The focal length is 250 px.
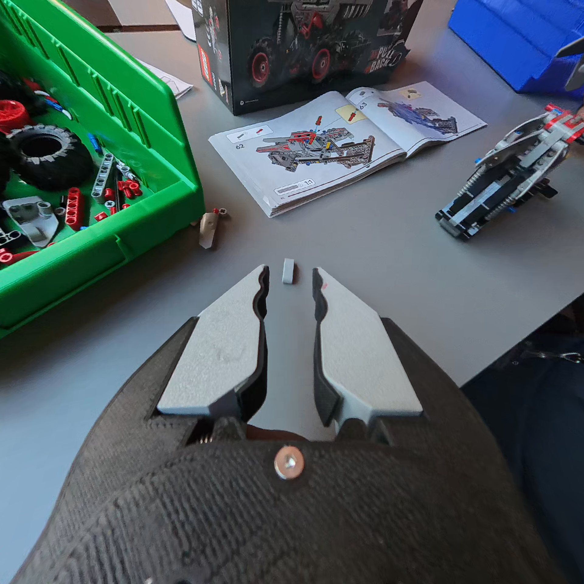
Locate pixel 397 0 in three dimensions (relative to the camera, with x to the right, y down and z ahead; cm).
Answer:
(12.5, -34.5, 29.0)

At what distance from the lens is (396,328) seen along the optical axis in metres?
0.089

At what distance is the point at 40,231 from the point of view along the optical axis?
0.189 m

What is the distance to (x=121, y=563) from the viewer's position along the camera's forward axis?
0.038 meters

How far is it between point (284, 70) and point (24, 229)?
30.0 centimetres

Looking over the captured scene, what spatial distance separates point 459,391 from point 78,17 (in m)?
0.275

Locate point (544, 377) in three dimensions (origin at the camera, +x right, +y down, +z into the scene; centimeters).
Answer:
(26.4, 8.9, 25.6)

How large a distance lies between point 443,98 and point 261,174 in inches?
14.03

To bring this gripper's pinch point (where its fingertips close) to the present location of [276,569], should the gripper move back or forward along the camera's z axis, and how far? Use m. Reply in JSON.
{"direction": "back", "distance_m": 0.114}

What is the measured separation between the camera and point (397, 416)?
0.062 meters

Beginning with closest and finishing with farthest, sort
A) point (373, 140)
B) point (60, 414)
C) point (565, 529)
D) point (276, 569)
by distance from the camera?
point (276, 569) → point (60, 414) → point (565, 529) → point (373, 140)

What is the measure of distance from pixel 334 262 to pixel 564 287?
0.783ft

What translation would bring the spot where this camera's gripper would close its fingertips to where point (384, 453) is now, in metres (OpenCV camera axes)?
(0.020, 0.049, -0.101)

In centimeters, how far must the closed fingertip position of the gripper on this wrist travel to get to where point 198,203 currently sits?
9.0

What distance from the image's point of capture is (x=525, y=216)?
0.288 m

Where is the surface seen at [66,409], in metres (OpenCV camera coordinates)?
(-0.136, 0.070, 0.147)

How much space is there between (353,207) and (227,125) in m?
0.177

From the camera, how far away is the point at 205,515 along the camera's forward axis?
4.3 cm

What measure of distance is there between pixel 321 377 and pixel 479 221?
0.252m

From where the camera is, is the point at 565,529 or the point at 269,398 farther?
the point at 565,529

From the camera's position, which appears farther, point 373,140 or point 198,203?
point 373,140

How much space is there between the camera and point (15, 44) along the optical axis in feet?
0.768

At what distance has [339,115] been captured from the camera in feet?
0.978

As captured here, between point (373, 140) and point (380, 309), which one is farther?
point (373, 140)

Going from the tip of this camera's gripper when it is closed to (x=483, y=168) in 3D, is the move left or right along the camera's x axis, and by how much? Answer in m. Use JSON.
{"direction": "right", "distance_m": 0.166}

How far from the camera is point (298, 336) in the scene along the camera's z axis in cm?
18.7

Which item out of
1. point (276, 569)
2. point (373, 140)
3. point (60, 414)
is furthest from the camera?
point (373, 140)
